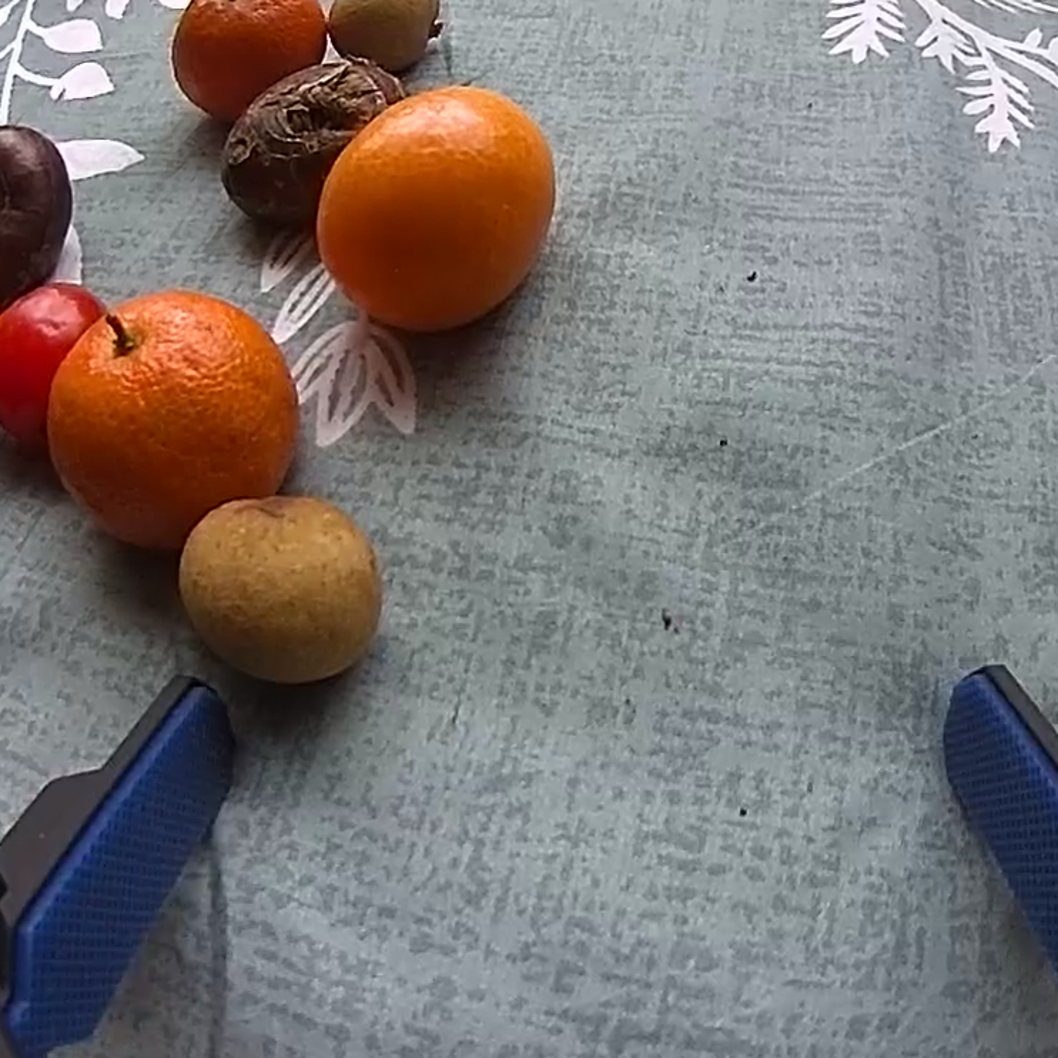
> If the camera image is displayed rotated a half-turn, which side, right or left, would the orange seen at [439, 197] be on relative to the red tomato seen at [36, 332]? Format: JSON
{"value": "left"}
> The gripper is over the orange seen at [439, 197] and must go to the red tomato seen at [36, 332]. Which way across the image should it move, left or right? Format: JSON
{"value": "left"}
